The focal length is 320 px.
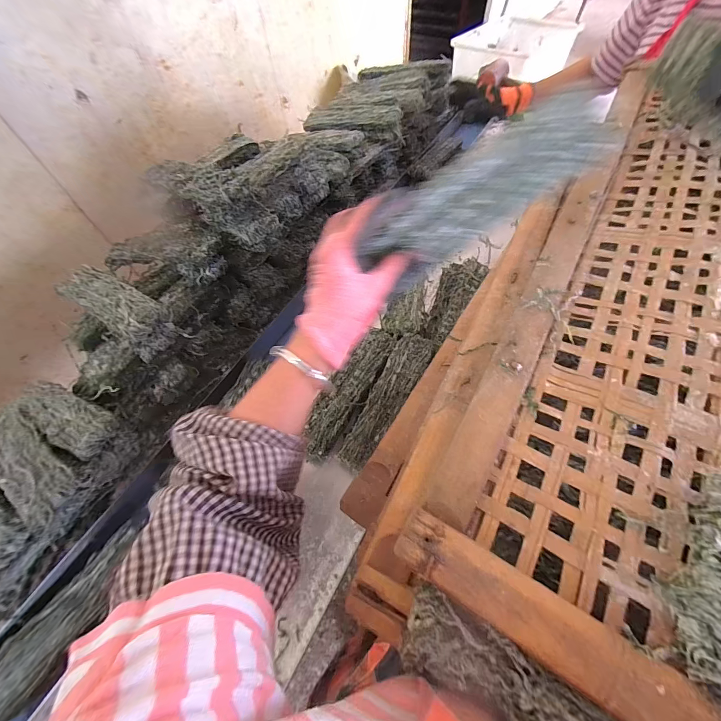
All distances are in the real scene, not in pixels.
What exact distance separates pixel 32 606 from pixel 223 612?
0.385 m

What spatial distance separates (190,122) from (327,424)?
1.231m

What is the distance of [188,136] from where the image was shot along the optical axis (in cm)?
110.9

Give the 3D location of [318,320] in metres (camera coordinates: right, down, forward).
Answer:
(-0.035, -0.033, 0.260)

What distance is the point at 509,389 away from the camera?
262 mm

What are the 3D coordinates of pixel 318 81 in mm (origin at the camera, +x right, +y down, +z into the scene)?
(-190, -1275, 1449)

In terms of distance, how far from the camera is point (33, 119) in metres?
0.774

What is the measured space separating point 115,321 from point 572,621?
0.535 m

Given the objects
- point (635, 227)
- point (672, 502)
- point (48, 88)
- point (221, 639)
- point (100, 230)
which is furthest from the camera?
point (100, 230)

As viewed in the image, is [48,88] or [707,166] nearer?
[707,166]

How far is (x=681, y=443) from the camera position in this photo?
0.222m

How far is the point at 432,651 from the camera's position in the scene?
0.197 meters

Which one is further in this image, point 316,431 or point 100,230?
point 100,230

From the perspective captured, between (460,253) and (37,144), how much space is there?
107.6cm

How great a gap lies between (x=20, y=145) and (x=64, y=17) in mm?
314

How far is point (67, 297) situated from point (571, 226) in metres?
0.660

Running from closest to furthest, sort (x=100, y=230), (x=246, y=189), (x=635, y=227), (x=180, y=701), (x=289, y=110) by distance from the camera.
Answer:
1. (x=180, y=701)
2. (x=635, y=227)
3. (x=246, y=189)
4. (x=100, y=230)
5. (x=289, y=110)

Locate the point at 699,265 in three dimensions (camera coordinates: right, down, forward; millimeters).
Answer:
(308, -86, 287)

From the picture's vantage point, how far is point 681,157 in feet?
1.191

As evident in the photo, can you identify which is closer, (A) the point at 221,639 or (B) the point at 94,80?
(A) the point at 221,639

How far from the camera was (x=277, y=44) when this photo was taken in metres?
1.213

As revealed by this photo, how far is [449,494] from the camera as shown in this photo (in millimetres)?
228

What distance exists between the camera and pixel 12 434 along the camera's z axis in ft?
1.337
